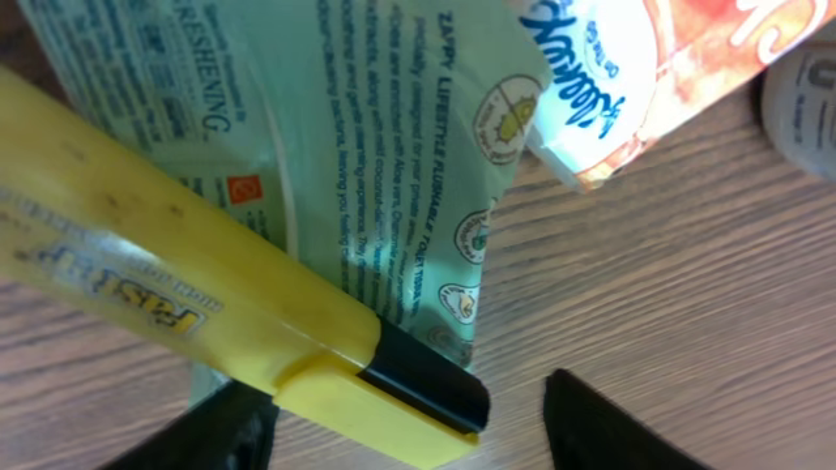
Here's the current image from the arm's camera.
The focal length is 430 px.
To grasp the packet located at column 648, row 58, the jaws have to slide right.
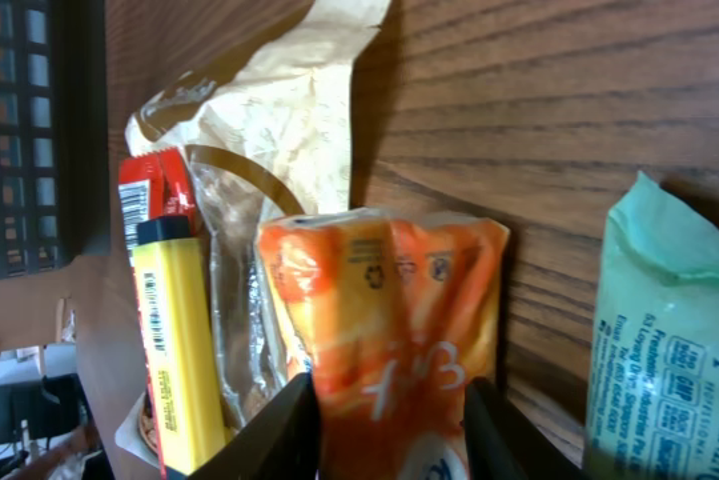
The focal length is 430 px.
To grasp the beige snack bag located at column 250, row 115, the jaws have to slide left.
